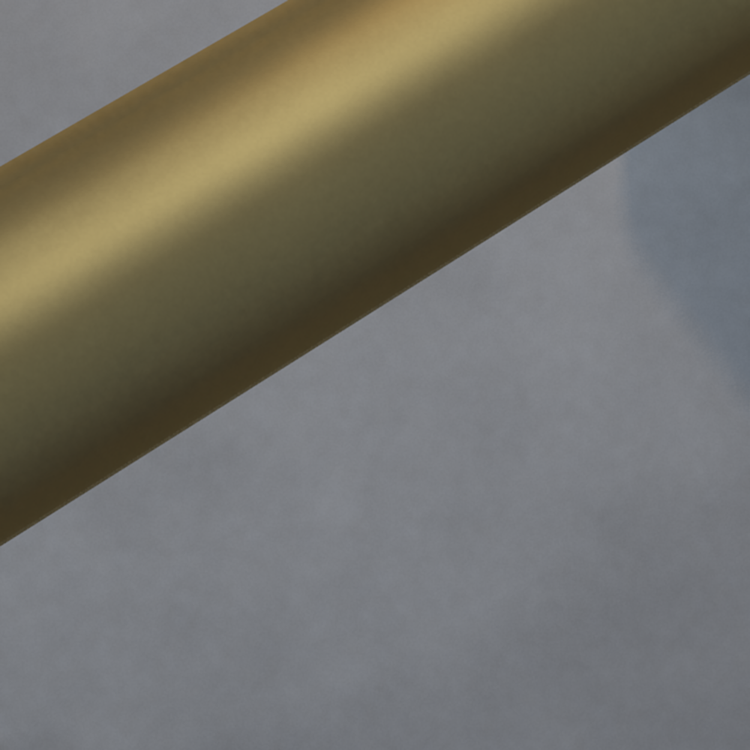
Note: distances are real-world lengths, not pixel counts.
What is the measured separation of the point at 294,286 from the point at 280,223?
0.042 feet

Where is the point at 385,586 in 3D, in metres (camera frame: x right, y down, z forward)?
(0.004, 0.071, 0.977)

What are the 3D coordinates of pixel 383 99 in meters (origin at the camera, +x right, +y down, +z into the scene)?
(0.002, -0.052, 0.546)

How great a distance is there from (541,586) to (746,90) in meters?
0.193

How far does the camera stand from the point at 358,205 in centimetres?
54.3

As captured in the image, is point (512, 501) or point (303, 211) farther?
point (512, 501)

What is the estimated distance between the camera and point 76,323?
52.2cm

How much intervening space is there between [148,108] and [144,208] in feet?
0.080

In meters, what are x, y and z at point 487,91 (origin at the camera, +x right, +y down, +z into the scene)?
(0.021, -0.054, 0.554)

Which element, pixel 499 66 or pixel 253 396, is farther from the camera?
pixel 253 396

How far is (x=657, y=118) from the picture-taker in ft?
1.913

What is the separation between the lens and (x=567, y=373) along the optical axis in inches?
39.25

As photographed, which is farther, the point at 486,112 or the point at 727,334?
the point at 727,334

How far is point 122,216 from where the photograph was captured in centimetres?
52.9

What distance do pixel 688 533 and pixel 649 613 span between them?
0.031 m

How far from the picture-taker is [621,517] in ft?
3.225

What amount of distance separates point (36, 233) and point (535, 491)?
479mm

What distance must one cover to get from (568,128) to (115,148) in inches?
3.54

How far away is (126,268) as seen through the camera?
0.526 m

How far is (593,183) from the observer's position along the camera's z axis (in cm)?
101.6

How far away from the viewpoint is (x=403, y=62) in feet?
1.803
